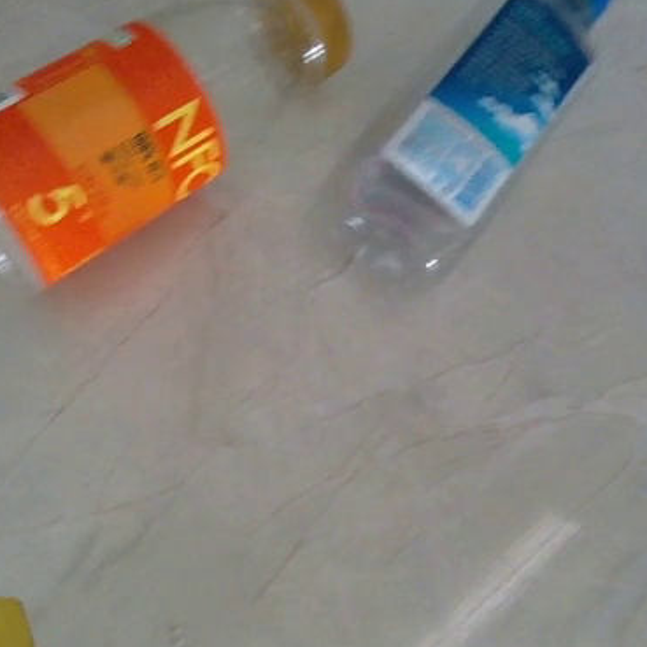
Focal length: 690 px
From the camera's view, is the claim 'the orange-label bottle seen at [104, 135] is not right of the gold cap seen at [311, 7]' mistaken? no
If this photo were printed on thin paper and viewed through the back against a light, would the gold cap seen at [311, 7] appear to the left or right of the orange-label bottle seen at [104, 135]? left
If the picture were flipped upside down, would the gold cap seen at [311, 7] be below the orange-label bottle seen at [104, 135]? yes
